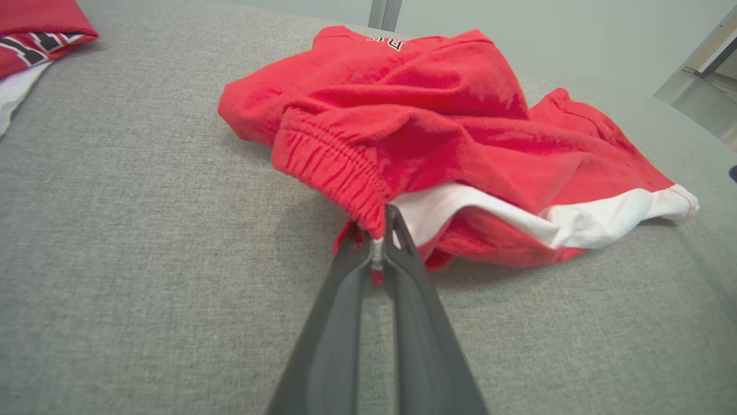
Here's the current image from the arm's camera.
### So how far away from us is the surface at [231, 328] in this picture? (in centimeters) Format: JSON
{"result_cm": 10.7}

### So how far away from us is the surface at [617, 209] in this picture? (in centimeters) Format: JSON
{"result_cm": 16.7}

### So how far away from us is the surface at [672, 374] in this picture? (in centimeters) Format: JSON
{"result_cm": 13.8}

### So how far away from us is the surface at [456, 313] in this picture? (in centimeters) Format: JSON
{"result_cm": 13.0}

### So how far away from us is the surface at [247, 282] in this picture? (in centimeters) Format: JSON
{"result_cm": 11.8}

